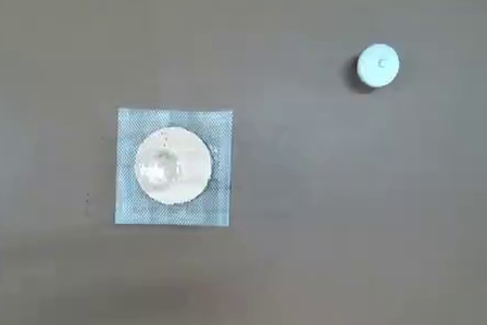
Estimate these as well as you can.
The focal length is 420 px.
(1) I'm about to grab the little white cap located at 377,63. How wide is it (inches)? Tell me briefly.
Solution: Close to 2.1 inches.
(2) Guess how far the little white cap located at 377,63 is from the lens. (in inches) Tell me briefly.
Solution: 20.7 inches or so.
